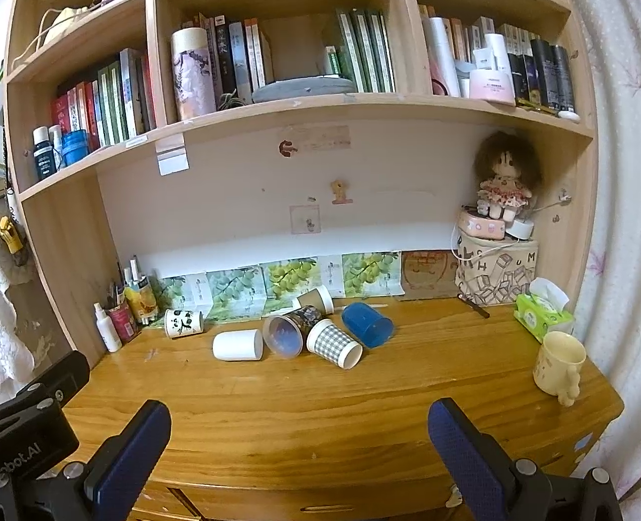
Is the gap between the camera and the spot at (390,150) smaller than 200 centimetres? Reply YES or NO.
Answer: YES
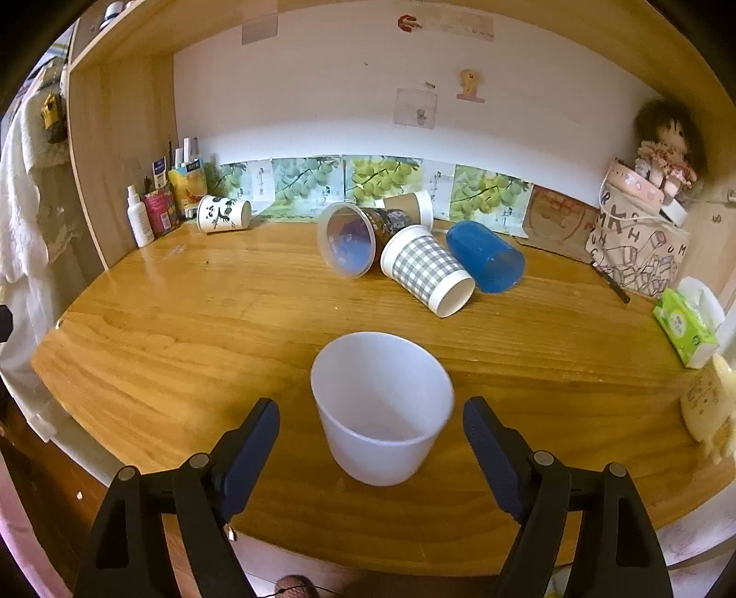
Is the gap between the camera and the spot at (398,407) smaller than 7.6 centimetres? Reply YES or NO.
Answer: NO
